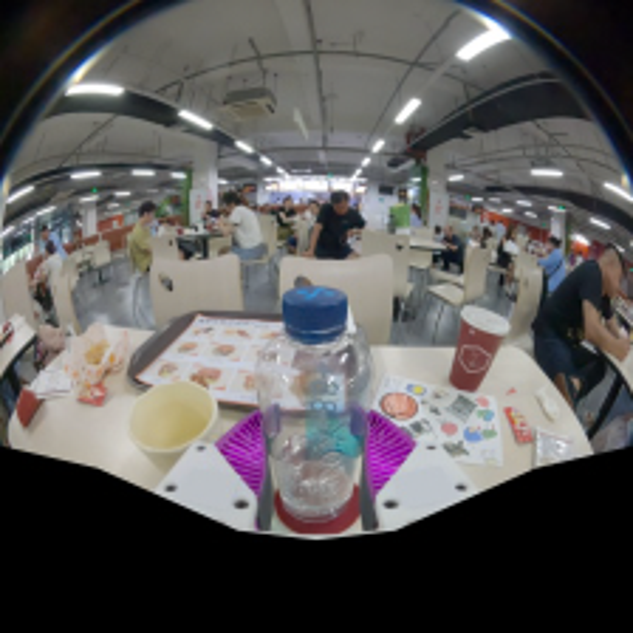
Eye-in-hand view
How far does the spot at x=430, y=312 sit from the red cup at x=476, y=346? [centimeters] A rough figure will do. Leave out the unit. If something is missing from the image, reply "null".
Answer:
256
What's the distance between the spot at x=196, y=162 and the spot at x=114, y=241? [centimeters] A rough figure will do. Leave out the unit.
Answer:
316
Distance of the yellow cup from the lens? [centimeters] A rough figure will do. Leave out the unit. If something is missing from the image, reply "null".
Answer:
21
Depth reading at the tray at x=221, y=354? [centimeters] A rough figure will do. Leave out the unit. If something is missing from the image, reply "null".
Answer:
42
